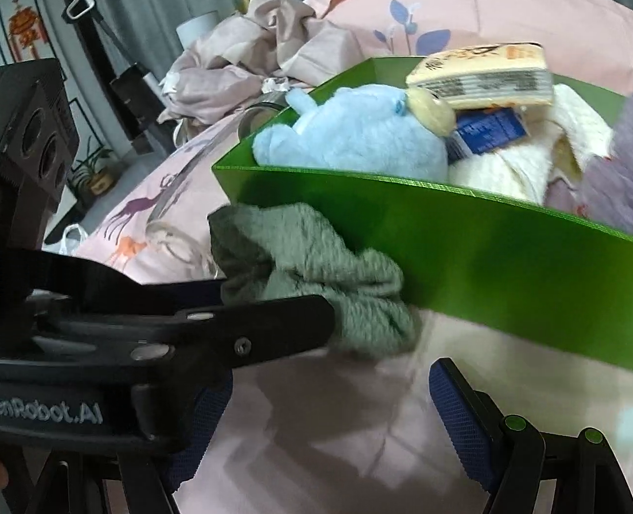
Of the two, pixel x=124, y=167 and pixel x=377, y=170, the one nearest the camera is pixel x=377, y=170.
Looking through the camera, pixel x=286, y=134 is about 5.8 in away.
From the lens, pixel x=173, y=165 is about 13.4 in away.
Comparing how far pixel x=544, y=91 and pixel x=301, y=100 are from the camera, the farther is pixel x=301, y=100.
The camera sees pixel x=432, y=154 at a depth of 4.3 in.
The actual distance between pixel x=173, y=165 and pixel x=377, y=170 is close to 12.6 in.
